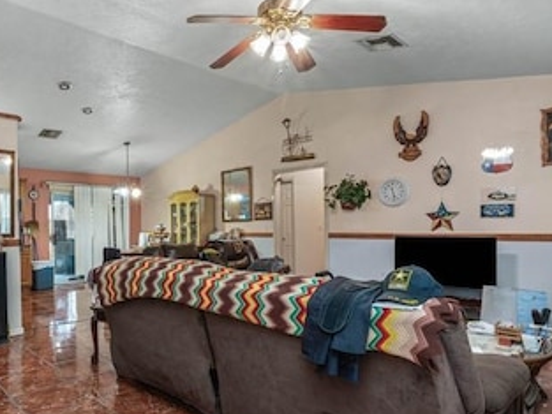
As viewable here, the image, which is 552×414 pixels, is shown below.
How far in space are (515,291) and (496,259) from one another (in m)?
0.48

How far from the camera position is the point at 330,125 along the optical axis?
19.4ft

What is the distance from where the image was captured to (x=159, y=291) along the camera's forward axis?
2.35 meters

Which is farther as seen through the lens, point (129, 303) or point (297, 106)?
point (297, 106)

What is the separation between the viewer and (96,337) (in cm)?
322

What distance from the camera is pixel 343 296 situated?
1.68 metres

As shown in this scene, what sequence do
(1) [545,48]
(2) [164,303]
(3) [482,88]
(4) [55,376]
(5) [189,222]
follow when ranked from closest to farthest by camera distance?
(2) [164,303], (4) [55,376], (1) [545,48], (3) [482,88], (5) [189,222]

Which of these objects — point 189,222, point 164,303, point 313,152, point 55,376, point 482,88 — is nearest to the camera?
point 164,303

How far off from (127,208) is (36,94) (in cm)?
415

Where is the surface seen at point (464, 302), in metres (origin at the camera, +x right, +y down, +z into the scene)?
(1.95, 1.05, 4.99)

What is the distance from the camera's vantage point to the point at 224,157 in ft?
23.2

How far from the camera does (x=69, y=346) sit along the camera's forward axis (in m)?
3.73

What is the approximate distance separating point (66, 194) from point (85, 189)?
1.35 feet

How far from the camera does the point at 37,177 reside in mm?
7345

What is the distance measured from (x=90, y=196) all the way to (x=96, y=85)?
13.5ft

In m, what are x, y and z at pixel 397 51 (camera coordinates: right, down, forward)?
(1.09, -1.48, 4.37)

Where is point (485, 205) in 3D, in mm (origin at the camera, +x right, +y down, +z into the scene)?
(2171, -4, 5061)

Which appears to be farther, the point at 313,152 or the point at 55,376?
the point at 313,152

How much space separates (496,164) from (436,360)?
4021 mm

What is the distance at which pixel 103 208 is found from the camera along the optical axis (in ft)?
28.1

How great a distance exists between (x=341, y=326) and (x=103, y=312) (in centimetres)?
222

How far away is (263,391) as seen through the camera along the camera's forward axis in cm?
204

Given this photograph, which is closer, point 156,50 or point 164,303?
point 164,303
